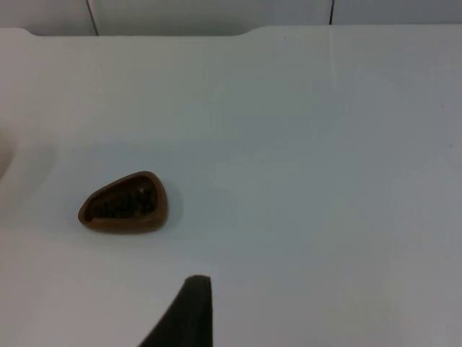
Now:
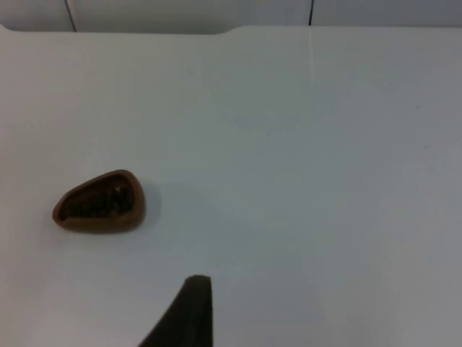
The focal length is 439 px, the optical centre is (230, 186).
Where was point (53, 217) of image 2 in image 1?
[78, 218]
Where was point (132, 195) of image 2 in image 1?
[155, 196]
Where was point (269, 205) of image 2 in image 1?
[291, 206]
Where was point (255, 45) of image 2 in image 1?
[275, 46]
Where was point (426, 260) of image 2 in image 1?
[451, 261]
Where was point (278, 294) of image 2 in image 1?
[300, 295]
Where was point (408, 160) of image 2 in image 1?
[432, 160]
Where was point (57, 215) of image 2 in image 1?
[83, 215]
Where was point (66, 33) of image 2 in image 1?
[89, 37]
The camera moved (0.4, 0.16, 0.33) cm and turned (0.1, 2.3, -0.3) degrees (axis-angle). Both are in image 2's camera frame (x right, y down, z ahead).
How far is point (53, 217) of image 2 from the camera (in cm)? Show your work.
Same point in image 1: (78, 218)
Lens distortion: small
With the camera's turn undone = (78, 218) rotated by (-0.1, -2.3, 0.3) degrees = (58, 218)
Shift in x = 58 - 53 = 5 px, too small to triangulate
Depth by eye ≈ 46.2 cm
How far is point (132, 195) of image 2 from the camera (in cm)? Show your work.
Same point in image 1: (155, 196)
Lens distortion: small
With the camera's turn undone = (155, 196) rotated by (-0.1, -2.3, 0.3) degrees = (137, 196)
Shift in x = 137 - 132 = 5 px, too small to triangulate
Depth by eye ≈ 48.0 cm
